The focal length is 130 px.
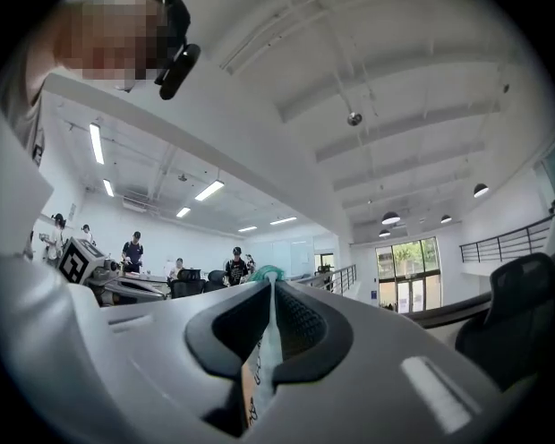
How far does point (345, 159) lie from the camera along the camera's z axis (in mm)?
3175

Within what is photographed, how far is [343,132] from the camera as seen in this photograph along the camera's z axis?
2468 millimetres

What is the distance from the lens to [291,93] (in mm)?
1692

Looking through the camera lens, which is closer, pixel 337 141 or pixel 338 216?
pixel 337 141

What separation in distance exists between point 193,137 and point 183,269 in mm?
1563

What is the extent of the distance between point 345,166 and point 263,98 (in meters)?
2.748

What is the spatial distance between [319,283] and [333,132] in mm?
3239

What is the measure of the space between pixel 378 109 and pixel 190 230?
7469 mm

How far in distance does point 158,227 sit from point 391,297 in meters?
11.261

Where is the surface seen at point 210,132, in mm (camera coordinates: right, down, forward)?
(-577, -768, 962)

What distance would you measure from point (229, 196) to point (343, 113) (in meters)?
4.248

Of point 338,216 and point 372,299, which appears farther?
point 372,299

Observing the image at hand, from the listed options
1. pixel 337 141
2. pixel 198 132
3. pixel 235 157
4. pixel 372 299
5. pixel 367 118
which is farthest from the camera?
pixel 372 299

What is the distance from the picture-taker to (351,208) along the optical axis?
5.117 m

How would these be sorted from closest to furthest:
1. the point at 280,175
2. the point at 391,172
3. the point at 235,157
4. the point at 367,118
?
the point at 235,157 < the point at 280,175 < the point at 367,118 < the point at 391,172

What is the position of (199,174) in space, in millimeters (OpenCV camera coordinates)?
(-2249, -1365, 3416)

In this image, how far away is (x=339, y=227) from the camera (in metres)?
4.302

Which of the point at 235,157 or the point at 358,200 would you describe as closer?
the point at 235,157

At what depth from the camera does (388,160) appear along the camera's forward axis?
2.961m

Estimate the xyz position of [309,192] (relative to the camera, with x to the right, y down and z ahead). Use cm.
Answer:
(61.1, -57.4, 251.6)

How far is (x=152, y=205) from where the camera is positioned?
4088mm

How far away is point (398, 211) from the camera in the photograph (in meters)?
5.215

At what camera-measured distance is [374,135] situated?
7.672ft
